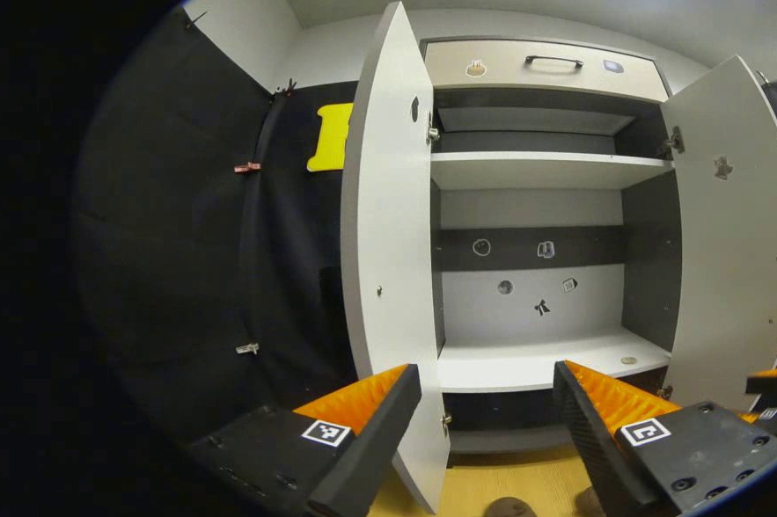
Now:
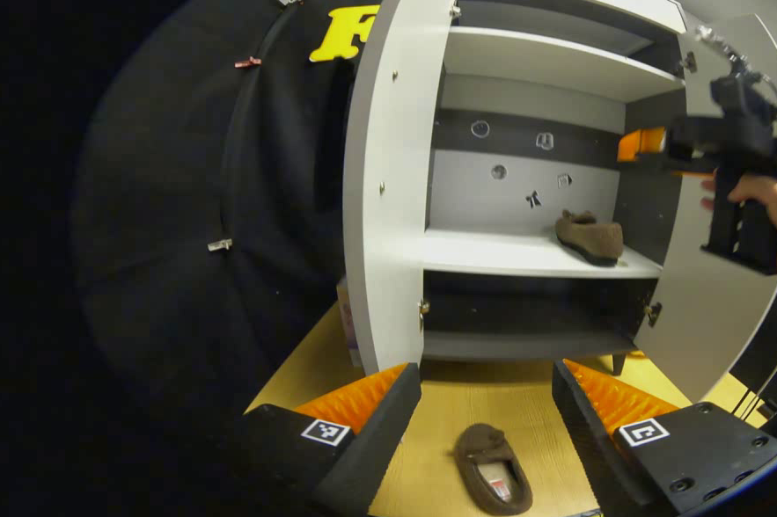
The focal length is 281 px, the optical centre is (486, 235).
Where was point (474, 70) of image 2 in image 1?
[467, 185]
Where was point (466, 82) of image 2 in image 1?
[462, 198]
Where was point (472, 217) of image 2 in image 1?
[485, 330]
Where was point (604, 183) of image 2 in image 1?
[609, 279]
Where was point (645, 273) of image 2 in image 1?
[655, 365]
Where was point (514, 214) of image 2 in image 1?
[525, 326]
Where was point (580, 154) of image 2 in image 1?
[581, 255]
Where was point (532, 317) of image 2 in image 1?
[554, 414]
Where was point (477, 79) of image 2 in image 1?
[471, 194]
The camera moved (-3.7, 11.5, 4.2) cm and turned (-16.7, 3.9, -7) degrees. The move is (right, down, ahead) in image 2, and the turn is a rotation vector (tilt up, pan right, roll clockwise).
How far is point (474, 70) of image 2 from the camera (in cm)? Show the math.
In image 1: (467, 185)
Lens distortion: too large to triangulate
Estimated depth ≈ 54.6 cm
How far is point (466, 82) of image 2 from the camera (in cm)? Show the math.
In image 1: (462, 198)
Lens distortion: too large to triangulate
Estimated depth ≈ 59.6 cm
